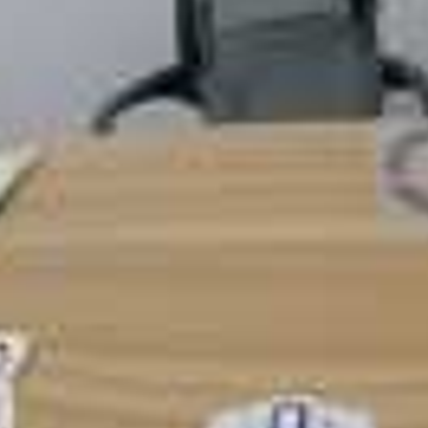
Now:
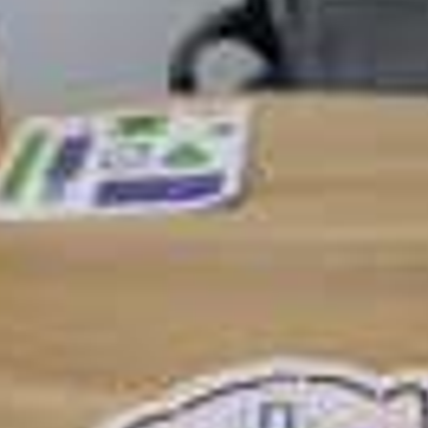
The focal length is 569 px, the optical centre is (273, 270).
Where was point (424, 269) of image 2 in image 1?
[81, 263]
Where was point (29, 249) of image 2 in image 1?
out of view
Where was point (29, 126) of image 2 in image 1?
out of view
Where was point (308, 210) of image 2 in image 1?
[31, 223]
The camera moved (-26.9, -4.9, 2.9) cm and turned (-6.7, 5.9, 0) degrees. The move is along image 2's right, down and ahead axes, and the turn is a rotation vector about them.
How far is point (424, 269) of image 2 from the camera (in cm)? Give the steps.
In image 1: (81, 263)
Lens distortion: too large to triangulate
Depth ≈ 34.1 cm
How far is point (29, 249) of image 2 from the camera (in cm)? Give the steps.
In image 1: out of view, so can't triangulate
Depth ≈ 36.5 cm
